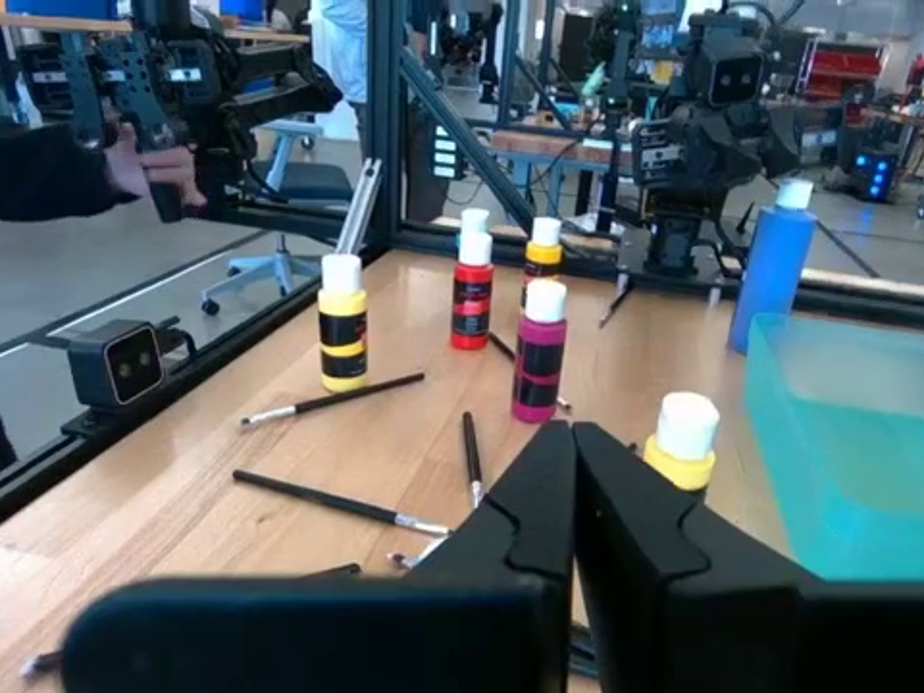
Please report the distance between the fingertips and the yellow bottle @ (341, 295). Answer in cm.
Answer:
35.7 cm
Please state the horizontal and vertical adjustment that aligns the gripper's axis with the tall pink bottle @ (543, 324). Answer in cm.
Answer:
0.7 cm to the right; 8.2 cm down
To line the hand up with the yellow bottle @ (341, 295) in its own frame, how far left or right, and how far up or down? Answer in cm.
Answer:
13.4 cm to the left; 6.7 cm down
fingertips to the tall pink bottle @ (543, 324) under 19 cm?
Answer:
no
